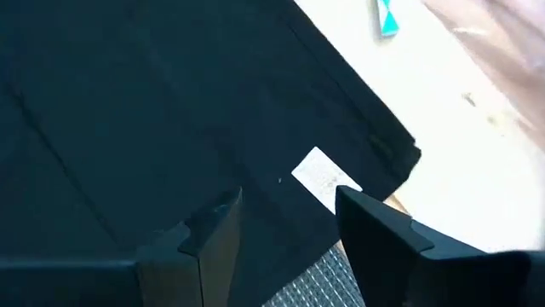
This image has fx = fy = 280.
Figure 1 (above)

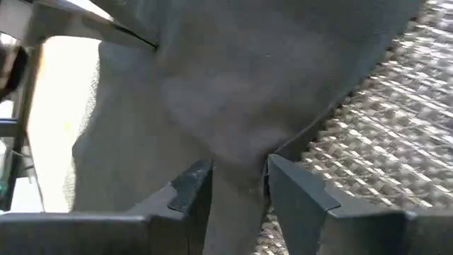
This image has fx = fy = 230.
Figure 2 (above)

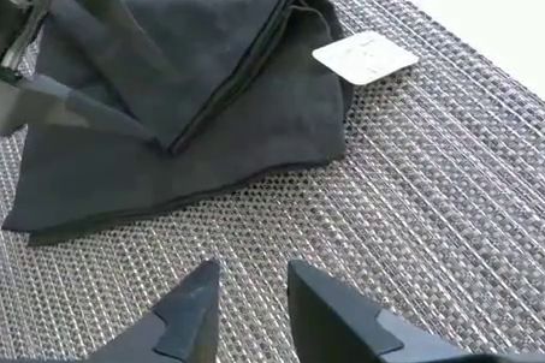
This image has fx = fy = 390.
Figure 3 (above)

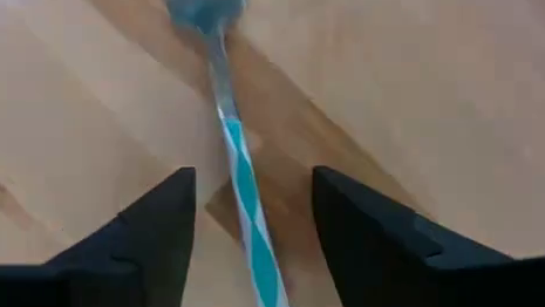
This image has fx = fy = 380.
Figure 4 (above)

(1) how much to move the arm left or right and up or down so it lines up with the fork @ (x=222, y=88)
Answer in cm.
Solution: left 1.3 cm and up 2.5 cm
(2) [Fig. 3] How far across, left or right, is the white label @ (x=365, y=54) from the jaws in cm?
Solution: right 6.7 cm
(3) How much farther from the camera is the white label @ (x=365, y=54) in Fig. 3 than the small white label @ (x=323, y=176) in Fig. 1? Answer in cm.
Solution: 3.2 cm
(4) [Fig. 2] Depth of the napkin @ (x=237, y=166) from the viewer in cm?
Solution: roughly 13.1 cm
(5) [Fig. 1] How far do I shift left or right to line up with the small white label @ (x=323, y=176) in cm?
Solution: right 2.5 cm
